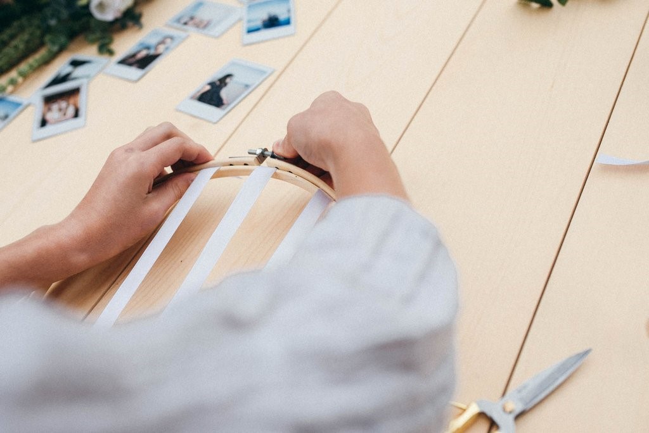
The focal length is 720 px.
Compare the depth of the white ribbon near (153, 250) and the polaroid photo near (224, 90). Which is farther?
the polaroid photo

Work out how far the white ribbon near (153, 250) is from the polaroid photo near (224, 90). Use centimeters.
about 19.5 centimeters

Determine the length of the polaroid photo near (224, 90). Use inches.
about 3.3 inches

